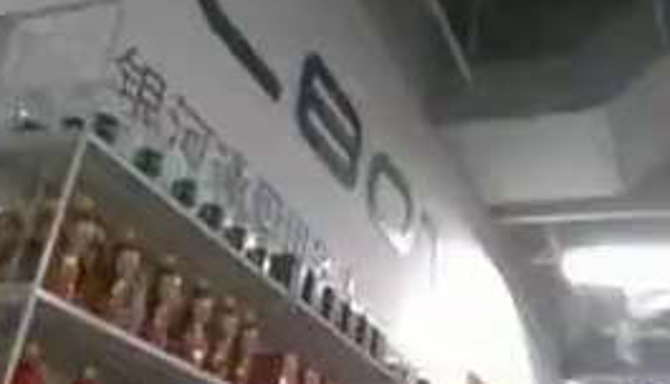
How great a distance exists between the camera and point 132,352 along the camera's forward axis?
1779mm

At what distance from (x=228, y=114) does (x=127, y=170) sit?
1.180 meters

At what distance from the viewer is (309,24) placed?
353.5 cm

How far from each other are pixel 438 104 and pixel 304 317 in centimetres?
278.2

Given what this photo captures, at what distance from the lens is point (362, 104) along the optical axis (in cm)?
400.5

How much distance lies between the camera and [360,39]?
403.0 centimetres

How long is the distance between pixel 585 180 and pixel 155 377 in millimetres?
3816

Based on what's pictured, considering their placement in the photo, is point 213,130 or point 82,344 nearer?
point 82,344

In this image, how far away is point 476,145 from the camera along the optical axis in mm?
5034

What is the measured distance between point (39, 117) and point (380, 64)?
2.586 metres

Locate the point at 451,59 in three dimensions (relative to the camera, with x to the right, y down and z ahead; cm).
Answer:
(71.0, -79.8, 504.2)

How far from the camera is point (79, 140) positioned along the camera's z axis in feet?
5.433

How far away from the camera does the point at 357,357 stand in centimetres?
276.3

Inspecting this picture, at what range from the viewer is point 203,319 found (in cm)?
208.9

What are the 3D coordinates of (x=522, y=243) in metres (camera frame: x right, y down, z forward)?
(1.506, 0.415, 6.604)

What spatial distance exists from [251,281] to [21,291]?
744 millimetres

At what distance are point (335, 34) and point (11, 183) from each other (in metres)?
2.199

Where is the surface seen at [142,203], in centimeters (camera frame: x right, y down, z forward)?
(-40.8, 2.6, 185.1)

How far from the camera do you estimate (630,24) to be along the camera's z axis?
4.573m
